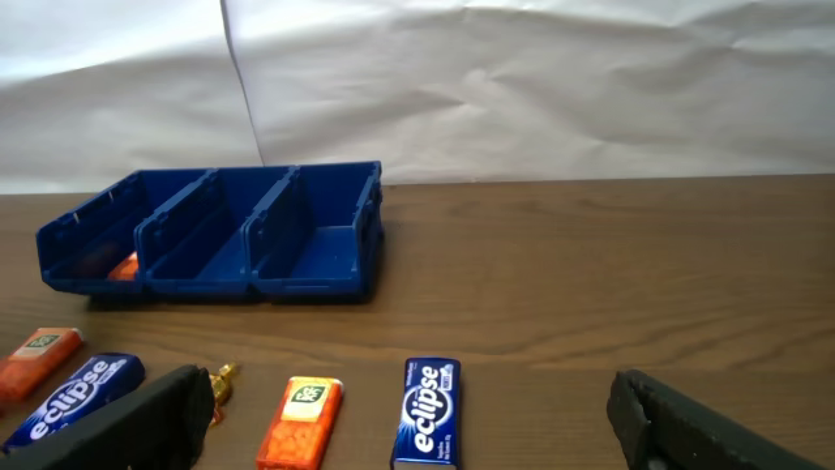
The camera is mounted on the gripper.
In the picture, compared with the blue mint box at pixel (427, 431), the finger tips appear higher.
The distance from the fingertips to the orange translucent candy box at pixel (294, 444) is 19.5 cm.
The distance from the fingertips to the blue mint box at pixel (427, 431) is 16.0 cm.
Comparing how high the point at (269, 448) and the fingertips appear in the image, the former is lower.
